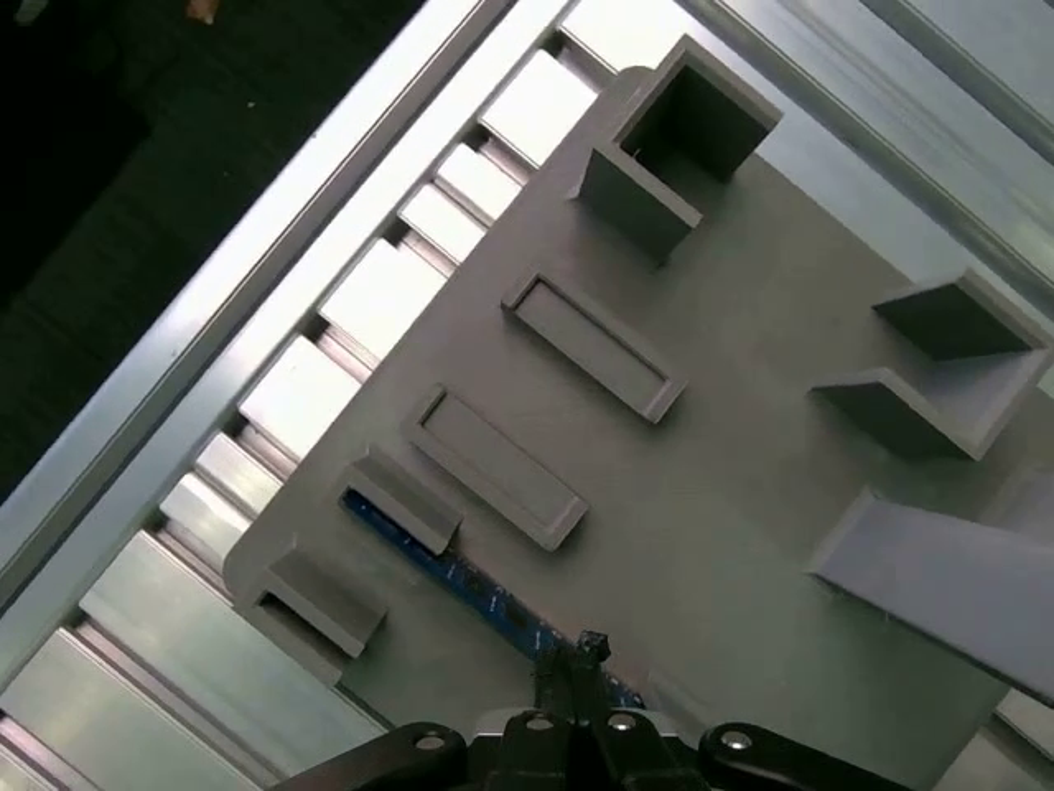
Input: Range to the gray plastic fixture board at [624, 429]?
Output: Roughly 20.0 centimeters from the viewpoint.
